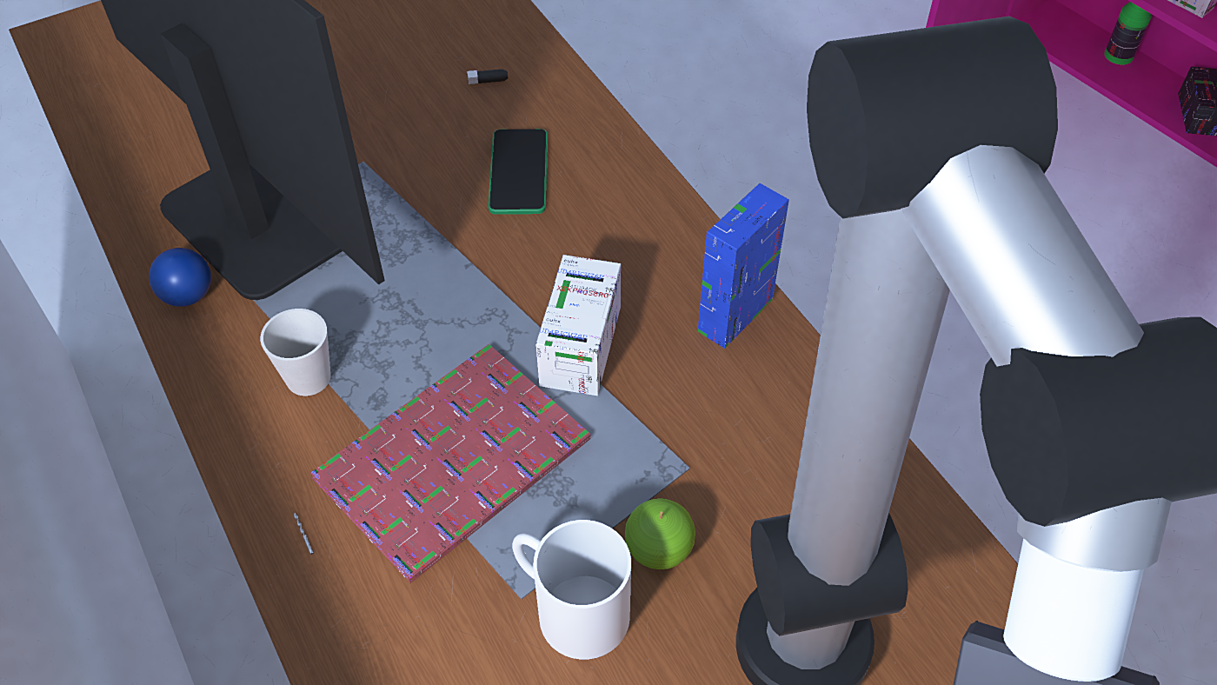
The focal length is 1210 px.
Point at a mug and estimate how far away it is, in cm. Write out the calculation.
Position in the image: (580, 579)
Opposite edges: (561, 524), (607, 653)
Size in the image = √((607 - 561)² + (653 - 524)²) = 137 px
True size ≈ 13.0 cm
Distance = focal length × true size / size in the image = 1210 × 13.0 / 137 = 114.8 cm
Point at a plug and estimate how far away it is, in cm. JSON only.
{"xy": [487, 76], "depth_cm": 161.2}
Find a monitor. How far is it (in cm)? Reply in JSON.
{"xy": [265, 121], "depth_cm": 123.4}
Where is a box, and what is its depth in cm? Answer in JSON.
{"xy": [741, 264], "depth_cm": 125.3}
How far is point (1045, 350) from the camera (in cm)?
61.6
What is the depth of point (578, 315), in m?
1.279
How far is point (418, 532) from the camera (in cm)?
119.7
